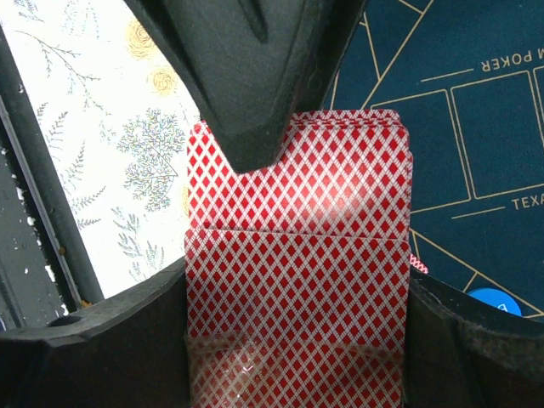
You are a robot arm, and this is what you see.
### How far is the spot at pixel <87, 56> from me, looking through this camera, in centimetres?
32.0 centimetres

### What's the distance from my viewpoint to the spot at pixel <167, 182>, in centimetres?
31.2 centimetres

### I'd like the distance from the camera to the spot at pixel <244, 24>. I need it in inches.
3.2 inches

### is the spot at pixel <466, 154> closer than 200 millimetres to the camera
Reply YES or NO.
NO

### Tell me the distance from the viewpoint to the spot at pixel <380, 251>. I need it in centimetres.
9.5 centimetres

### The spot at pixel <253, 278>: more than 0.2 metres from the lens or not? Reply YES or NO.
NO

